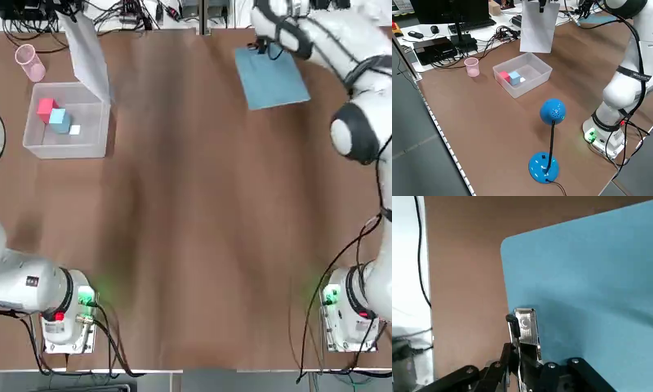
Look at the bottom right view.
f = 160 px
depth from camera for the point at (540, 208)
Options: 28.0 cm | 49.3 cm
28.0 cm
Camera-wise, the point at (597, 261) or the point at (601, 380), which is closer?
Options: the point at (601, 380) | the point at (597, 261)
the point at (601, 380)
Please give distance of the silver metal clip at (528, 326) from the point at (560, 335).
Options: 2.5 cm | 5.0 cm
2.5 cm
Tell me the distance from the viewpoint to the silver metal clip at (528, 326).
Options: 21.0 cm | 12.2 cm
12.2 cm
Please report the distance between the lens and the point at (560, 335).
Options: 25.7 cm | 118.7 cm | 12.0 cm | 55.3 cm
12.0 cm
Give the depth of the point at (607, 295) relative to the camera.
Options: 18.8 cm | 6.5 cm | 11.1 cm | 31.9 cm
11.1 cm
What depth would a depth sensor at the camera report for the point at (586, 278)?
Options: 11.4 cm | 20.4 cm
11.4 cm
